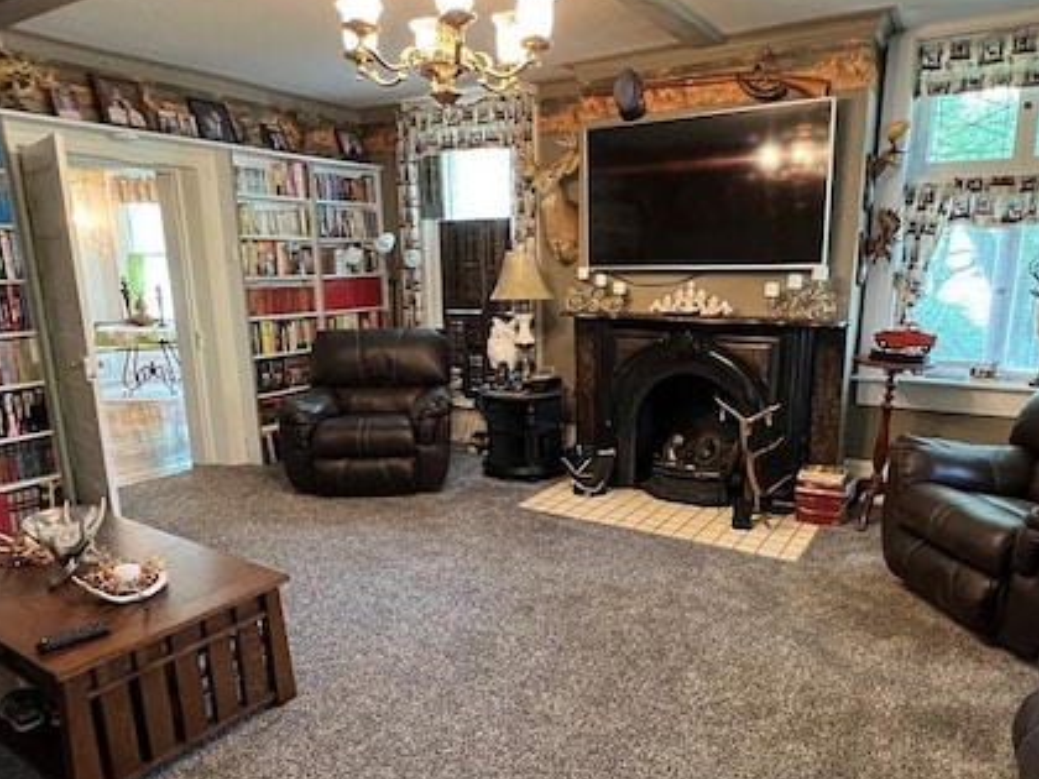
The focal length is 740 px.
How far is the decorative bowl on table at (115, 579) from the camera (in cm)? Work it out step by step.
Edges: (74, 581), (169, 579)
Physical size ≈ 27.4 cm
Size in pixels = √((169 − 74)² + (581 − 579)²) = 95 px
Depth = focal length × physical size / size in pixels = 740 × 27.4 / 95 = 213.4 cm
